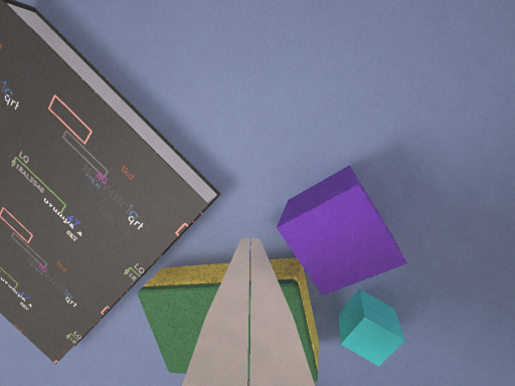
Q1. My fingers vs the cube at 338,233: how far apart, left to right? I need it in cm.
A1. 3.8 cm to the right

Q2. How far should you strafe to line up with the sponge at 192,297? I need it in cm.
A2. 3.6 cm to the left

Q3. What distance along the pointing axis separates the jaws from the book? I need it in cm.
A3. 3.5 cm

Q4. How far away from the fingertips is the surface at 34,246? I need it in cm.
A4. 16.9 cm

Q5. left or right for the book
A5. left

Q6. Is the block at 370,328 at a distance of less than 10 cm from the tips of the gripper fingers? Return a boolean.
A6. true

Q7. Along the gripper's pointing direction, how far is the fingertip plane from the surface at 220,97? I need it in cm.
A7. 5.4 cm

